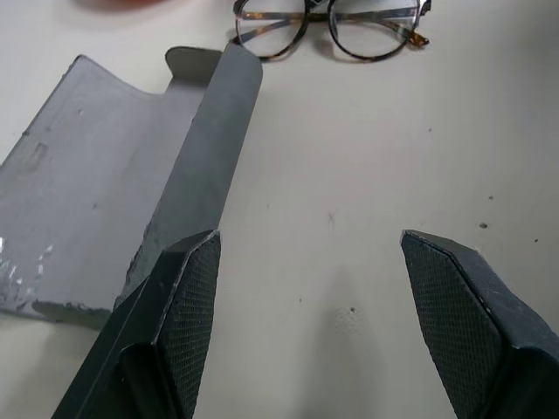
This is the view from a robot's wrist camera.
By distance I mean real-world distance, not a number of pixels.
Between the point at (325, 311) and the point at (345, 209), what's the distance?
Answer:
1.9 inches
Between the point at (348, 367) and the point at (259, 39), how far is it?
Answer:
8.6 inches
how far is it the point at (461, 337) to the point at (141, 302)
Answer:
2.5 inches
Checking: how far is the point at (348, 367) from my camera right now?
Answer:
4.8 inches
What's the camera's distance to the point at (325, 311)?
Answer:
5.4 inches
Tell me the distance between the camera and the point at (461, 337).
Answer:
2.7 inches
